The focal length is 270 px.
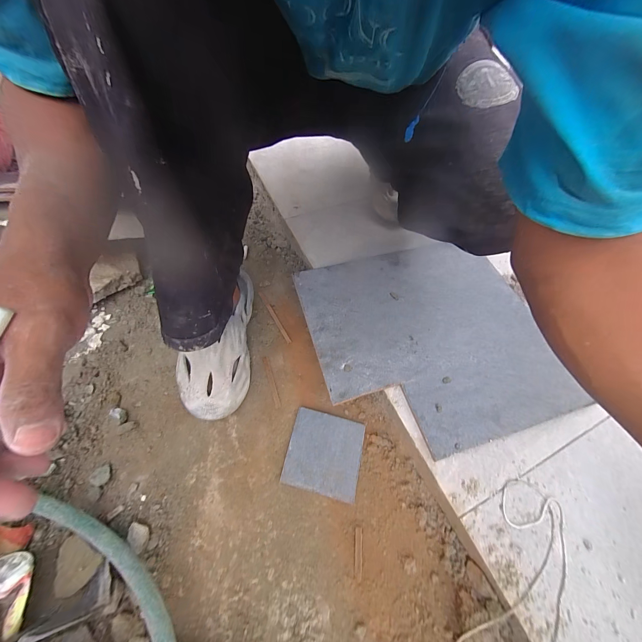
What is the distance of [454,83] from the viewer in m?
0.324

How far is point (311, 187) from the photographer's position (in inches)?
26.64

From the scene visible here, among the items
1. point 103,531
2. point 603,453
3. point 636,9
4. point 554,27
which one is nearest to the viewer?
point 636,9

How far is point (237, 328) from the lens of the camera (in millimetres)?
453

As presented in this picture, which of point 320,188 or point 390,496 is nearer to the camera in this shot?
point 390,496

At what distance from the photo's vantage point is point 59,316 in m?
0.147

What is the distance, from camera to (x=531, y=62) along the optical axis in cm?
15.3

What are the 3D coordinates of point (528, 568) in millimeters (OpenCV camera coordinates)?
(244, 291, 316)

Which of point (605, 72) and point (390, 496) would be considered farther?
point (390, 496)

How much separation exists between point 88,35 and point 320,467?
0.472 m

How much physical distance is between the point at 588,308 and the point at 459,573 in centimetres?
36.7

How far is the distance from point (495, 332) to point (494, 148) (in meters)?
0.294

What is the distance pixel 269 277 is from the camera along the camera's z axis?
576 millimetres

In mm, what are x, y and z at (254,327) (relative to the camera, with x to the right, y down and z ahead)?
(-129, 14, 527)

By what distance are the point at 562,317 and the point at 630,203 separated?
7.9 cm

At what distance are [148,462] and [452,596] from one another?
1.457ft

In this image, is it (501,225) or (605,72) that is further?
(501,225)

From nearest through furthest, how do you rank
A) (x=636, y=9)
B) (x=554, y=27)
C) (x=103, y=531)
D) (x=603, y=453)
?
(x=636, y=9) → (x=554, y=27) → (x=103, y=531) → (x=603, y=453)

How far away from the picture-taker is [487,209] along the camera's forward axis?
0.300 m

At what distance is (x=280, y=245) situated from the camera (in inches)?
24.32

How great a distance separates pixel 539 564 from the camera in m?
0.319

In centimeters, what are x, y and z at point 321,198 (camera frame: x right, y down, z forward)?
(0.1, -30.5, 66.9)

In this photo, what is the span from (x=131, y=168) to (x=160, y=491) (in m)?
0.404
